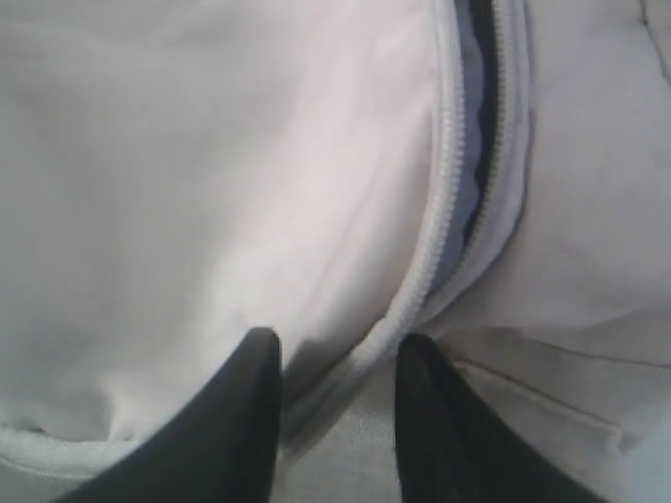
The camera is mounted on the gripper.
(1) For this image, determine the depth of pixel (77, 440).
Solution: around 212 mm
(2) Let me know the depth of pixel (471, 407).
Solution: around 92 mm
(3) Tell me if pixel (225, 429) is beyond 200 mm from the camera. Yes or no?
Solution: no
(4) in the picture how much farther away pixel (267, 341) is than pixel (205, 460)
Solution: around 34 mm
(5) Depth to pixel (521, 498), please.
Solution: around 70 mm
